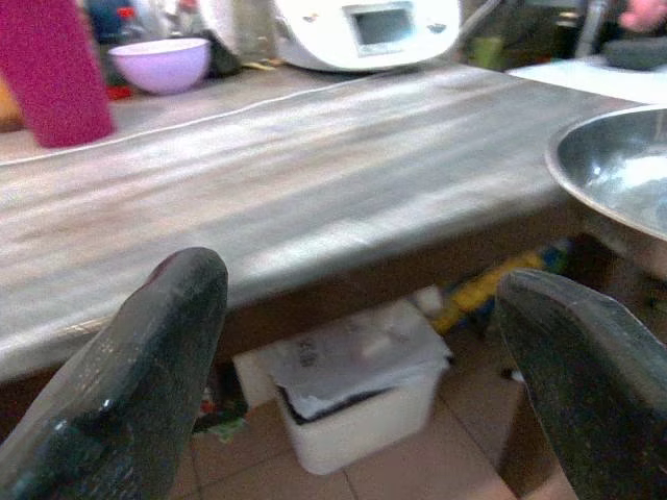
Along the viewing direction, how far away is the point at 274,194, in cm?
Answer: Depth: 31.5 centimetres.
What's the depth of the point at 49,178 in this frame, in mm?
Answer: It's 380 millimetres away.
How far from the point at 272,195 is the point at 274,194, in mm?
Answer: I'd say 2 millimetres.
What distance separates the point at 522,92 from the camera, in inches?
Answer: 19.2 inches from the camera.
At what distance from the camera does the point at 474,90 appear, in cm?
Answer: Somewhere near 51.1 centimetres.
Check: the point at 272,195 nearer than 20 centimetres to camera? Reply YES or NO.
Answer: NO
